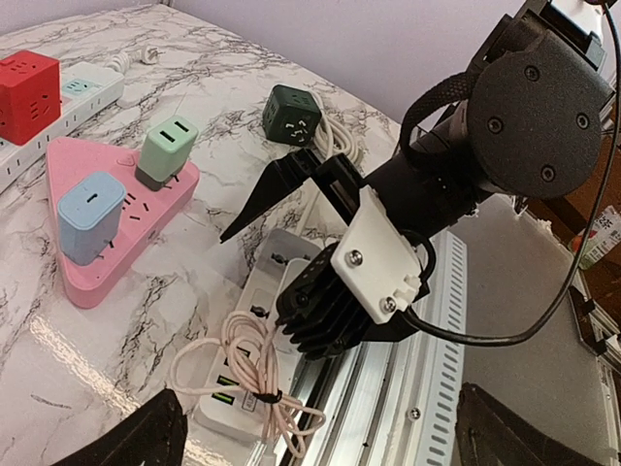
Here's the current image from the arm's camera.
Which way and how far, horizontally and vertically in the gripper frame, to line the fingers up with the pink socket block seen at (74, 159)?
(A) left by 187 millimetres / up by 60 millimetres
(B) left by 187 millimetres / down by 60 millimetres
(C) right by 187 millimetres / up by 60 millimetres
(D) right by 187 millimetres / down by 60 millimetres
(A) left by 187 millimetres / up by 60 millimetres
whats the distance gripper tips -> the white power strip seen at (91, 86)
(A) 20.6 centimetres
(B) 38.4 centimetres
(B) 38.4 centimetres
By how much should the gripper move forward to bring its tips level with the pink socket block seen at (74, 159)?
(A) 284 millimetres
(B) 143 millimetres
(B) 143 millimetres
